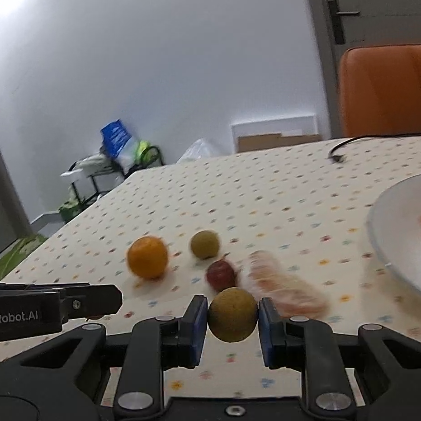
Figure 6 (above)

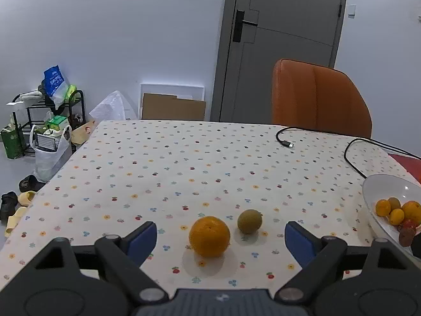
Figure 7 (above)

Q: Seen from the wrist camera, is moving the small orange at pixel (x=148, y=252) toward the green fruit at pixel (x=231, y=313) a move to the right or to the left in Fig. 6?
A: right
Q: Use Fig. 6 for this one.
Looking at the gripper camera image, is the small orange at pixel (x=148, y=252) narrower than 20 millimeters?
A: no
